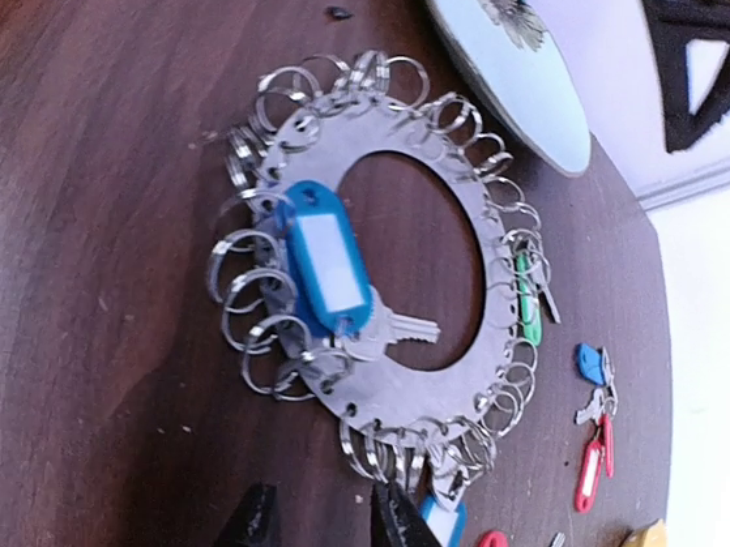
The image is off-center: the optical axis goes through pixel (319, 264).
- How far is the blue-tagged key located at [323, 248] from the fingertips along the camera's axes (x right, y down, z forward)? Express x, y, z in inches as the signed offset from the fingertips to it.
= [0.0, -2.3, 1.5]
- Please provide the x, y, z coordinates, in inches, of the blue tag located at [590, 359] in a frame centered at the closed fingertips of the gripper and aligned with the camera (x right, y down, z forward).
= [7.0, 0.3, 6.2]
